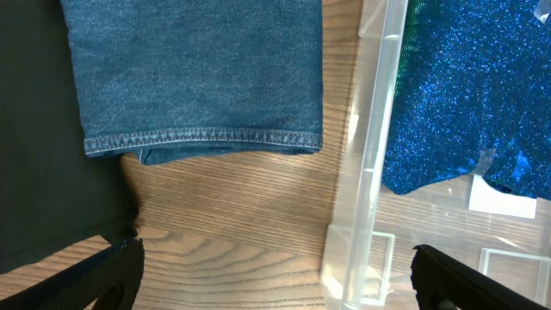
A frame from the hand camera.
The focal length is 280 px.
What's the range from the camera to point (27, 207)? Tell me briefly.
235 millimetres from the camera.

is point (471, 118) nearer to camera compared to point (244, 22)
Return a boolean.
false

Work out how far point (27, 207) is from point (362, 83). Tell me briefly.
Around 331 millimetres, point to point.

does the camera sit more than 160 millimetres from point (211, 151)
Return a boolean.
true

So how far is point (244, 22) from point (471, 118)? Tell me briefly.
Best guess: 239 millimetres.

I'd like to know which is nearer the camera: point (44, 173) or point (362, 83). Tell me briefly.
Point (44, 173) is the nearer one.

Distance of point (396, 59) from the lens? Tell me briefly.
164 millimetres, roughly.

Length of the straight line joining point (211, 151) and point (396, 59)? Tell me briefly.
That's roughly 183 millimetres.

